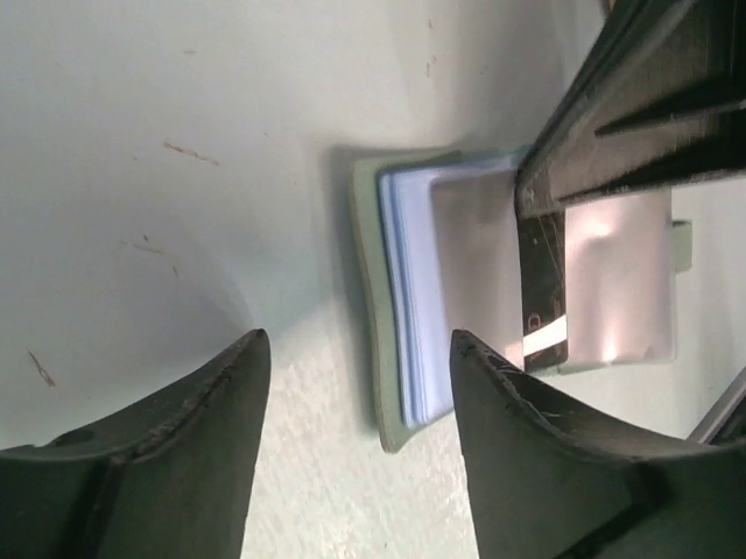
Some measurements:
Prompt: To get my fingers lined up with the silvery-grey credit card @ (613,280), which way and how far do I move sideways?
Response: right: 106 millimetres

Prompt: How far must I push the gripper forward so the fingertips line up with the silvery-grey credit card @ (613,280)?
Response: about 51 millimetres

